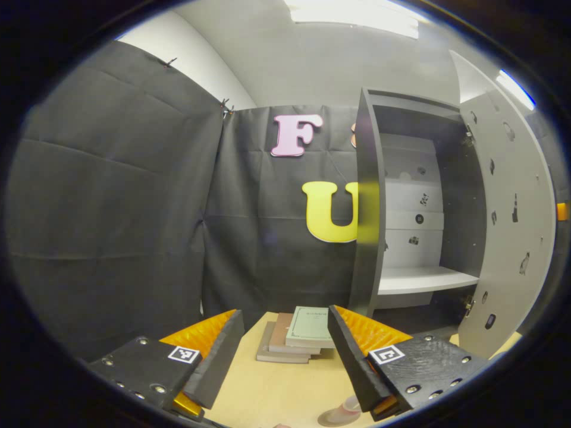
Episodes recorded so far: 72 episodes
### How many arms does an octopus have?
An octopus has eight arms.

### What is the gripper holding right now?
Nothing, it's empty

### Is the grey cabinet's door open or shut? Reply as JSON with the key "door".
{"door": "open"}

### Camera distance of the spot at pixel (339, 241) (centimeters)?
86.1 centimetres

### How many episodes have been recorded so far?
So far, 72 episodes have been recorded.

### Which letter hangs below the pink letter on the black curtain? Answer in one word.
U

